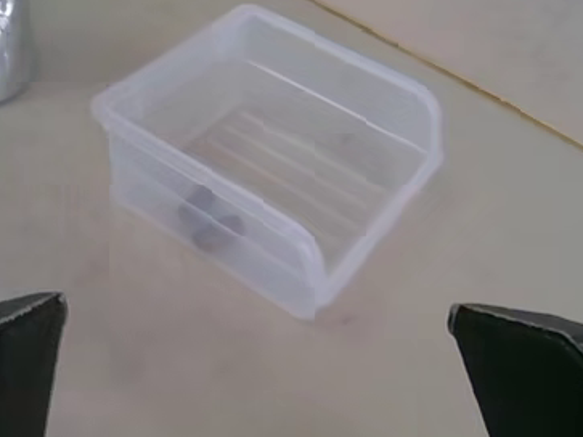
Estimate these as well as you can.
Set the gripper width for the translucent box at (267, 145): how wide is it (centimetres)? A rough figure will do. ~11 centimetres
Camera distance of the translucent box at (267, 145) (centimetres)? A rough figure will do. ~29 centimetres
